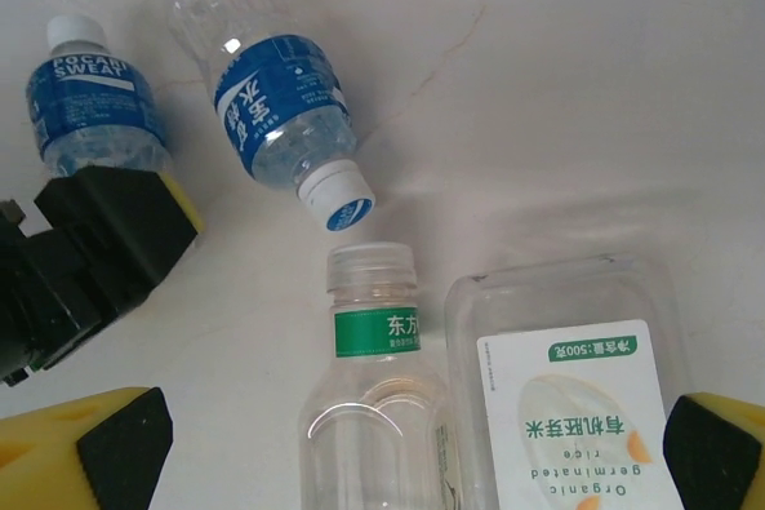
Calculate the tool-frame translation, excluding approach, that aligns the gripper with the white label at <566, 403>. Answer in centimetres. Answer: 5.3 cm to the right, then 6.1 cm down
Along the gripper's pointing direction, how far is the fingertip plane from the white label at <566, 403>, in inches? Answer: 2.5 in
